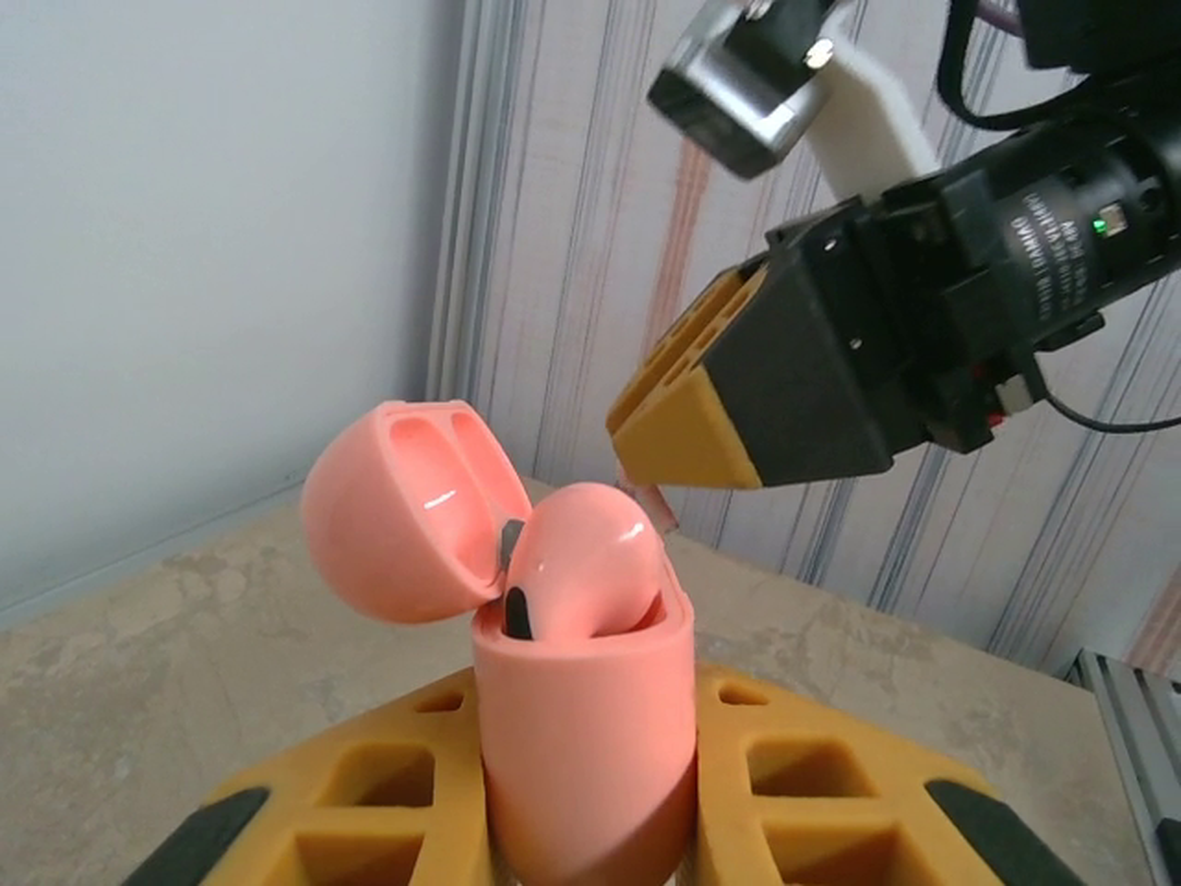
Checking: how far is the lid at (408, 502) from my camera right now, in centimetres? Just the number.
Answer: 6.4
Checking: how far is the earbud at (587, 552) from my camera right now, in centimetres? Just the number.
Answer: 6.7
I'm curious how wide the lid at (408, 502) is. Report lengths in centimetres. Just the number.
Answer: 2.1
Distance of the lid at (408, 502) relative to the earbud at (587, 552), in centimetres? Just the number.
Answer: 1.7
